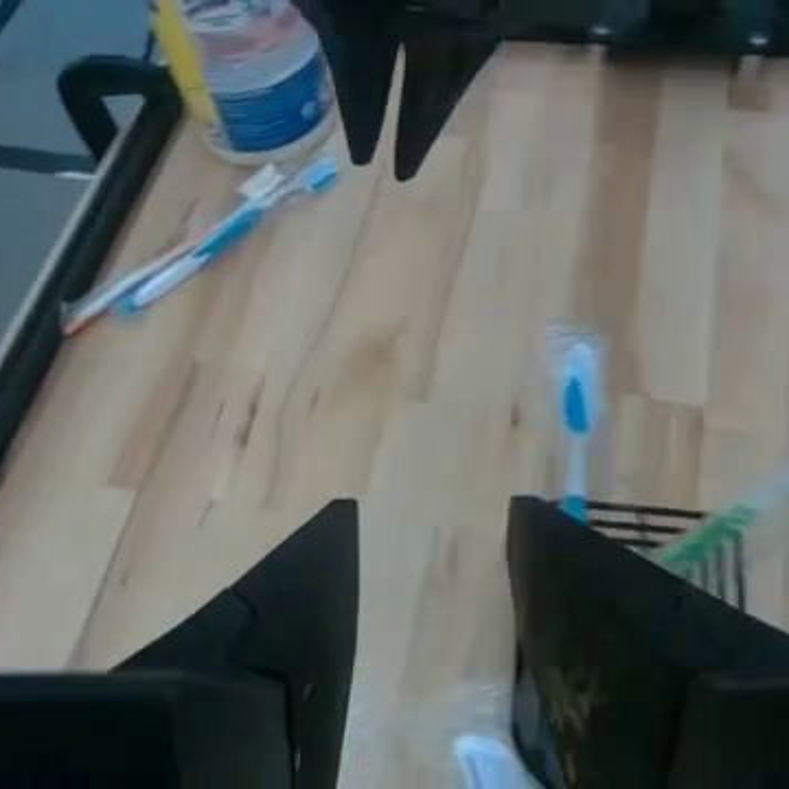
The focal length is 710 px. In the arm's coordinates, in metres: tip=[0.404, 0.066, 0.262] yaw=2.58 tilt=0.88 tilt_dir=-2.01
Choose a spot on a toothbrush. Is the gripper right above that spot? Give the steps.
Toothbrush: at (314, 178)
Where the gripper would land: (479, 717)
Error right in the image ~ -0.090 m
Error up in the image ~ 0.352 m
Image right, in the arm's axes = (cos(yaw), sin(yaw)) = (cos(2.58), sin(2.58)) = (-0.846, 0.533)
Image up, in the arm's axes = (-sin(yaw), cos(yaw)) = (-0.533, -0.846)
Move = error right * image right + error up * image up = -0.090 * (-0.846, 0.533) + 0.352 * (-0.533, -0.846) = (-0.111, -0.346) m
New position = tip + move = (0.404, 0.066) + (-0.111, -0.346) = (0.293, -0.280) m
Distance to move = sqrt((-0.111)**2 + (-0.346)**2) = 0.363 m
Lined up (within 0.02 m)? 0.363 >= 0.02, so no
